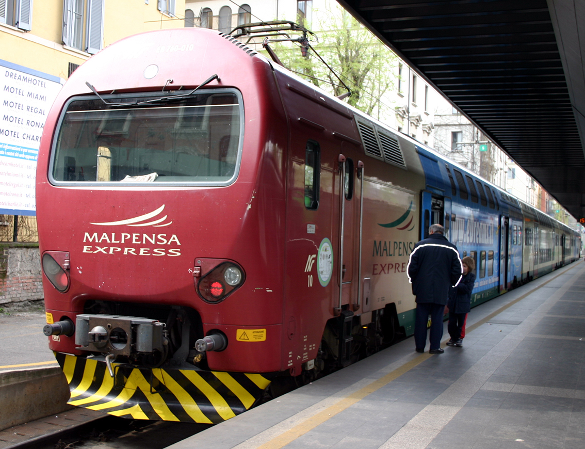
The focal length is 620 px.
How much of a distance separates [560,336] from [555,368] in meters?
2.71

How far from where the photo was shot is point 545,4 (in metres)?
8.23

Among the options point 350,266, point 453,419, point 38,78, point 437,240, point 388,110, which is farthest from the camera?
point 388,110

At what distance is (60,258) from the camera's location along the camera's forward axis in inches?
212

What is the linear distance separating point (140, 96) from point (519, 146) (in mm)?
16694

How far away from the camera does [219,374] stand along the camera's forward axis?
205 inches

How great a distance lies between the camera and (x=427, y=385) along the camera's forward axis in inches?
235

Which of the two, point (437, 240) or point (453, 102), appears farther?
point (453, 102)

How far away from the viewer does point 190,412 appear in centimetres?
514

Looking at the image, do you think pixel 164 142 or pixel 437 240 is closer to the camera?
pixel 164 142

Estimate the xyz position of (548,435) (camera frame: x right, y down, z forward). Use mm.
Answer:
(1854, 1526, 4469)

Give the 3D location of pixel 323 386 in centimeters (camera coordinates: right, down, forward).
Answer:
(28, 150, 572)

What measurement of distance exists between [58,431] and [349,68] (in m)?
19.8

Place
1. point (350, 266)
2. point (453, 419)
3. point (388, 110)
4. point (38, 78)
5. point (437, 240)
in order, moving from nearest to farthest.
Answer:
point (453, 419) → point (350, 266) → point (437, 240) → point (38, 78) → point (388, 110)

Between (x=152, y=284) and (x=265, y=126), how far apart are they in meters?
1.58

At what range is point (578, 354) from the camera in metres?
7.89

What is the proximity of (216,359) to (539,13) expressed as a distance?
6795 millimetres

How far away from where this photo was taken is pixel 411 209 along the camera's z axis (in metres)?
8.59

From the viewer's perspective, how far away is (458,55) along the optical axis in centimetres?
1065

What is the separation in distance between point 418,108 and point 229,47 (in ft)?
110

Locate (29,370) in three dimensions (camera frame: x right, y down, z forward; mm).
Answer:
(-2625, 1455, 6164)

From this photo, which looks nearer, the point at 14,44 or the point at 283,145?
the point at 283,145

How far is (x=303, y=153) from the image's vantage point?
5422mm
